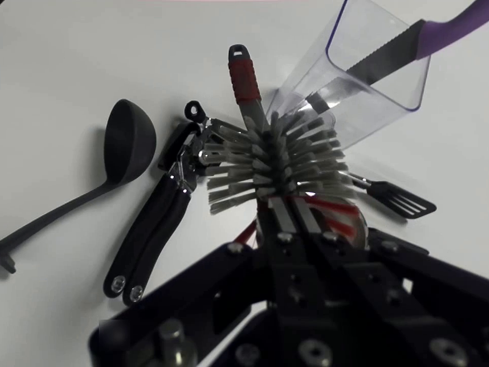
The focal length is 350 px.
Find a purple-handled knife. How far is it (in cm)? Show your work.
Position in the image: (427, 36)
Opposite edges: (424, 20), (439, 49)
Size in pixels = sqrt((439 - 424)^2 + (49 - 20)^2) = 33 px
Actual size ≈ 3.3 cm
Distance from the camera = focal length * actual size / size in pixels = 350 * 3.3 / 33 = 35.0 cm
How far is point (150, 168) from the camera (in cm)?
40.1
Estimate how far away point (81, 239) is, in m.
0.357
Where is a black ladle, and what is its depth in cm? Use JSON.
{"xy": [131, 140], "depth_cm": 32.0}
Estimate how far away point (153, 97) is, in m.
0.431
